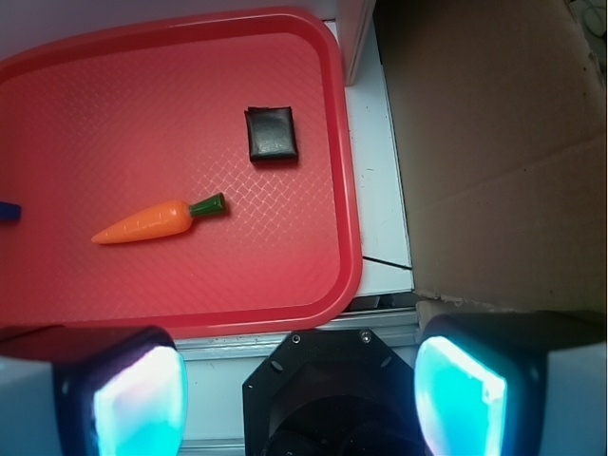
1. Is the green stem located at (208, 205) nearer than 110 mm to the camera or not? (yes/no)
no
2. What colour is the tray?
The tray is red.
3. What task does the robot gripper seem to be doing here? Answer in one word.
Picking
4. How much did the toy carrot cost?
I can't tell the toy carrot's price from the photo.
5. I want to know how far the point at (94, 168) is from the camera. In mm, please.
297 mm
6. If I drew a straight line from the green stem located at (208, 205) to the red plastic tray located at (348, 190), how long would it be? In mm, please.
124 mm
